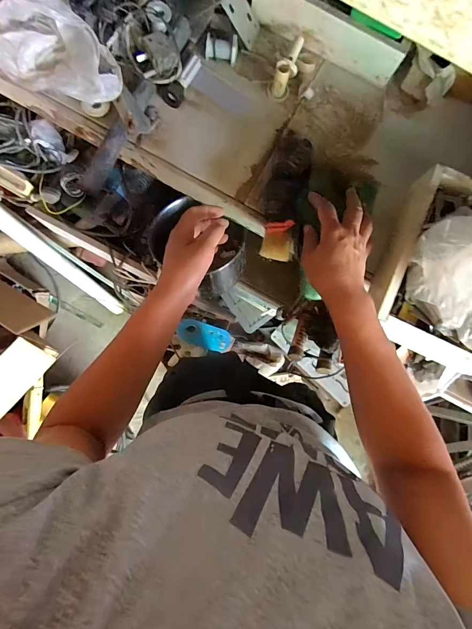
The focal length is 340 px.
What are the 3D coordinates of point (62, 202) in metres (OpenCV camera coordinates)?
(-0.400, -0.258, 0.778)

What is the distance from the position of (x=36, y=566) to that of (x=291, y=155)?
50.9 centimetres

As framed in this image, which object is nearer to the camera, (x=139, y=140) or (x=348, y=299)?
(x=348, y=299)

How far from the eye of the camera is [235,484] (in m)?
0.236

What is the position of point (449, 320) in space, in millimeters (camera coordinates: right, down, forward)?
(210, 6, 331)

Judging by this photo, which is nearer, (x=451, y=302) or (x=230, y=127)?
(x=451, y=302)

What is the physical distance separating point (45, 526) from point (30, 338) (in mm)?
994

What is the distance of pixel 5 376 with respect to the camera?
995 mm

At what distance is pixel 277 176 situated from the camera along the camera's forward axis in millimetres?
484

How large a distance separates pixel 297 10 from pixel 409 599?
681 mm

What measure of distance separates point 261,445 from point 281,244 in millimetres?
293

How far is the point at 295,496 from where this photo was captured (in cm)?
24.9

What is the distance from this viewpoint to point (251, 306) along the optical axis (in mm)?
1247

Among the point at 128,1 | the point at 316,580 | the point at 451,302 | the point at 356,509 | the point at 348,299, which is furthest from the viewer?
the point at 128,1

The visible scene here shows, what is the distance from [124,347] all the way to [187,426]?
0.153 meters

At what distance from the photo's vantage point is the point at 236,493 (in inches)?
9.09

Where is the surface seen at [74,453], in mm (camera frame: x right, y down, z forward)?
(-124, 107, 259)

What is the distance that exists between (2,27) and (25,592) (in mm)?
544

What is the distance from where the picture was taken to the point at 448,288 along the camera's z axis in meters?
0.336

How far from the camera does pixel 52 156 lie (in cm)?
75.8

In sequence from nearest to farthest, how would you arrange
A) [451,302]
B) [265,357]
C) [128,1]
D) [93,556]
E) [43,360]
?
[93,556] → [451,302] → [128,1] → [43,360] → [265,357]

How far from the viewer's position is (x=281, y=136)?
0.508 metres

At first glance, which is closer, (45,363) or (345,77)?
(345,77)
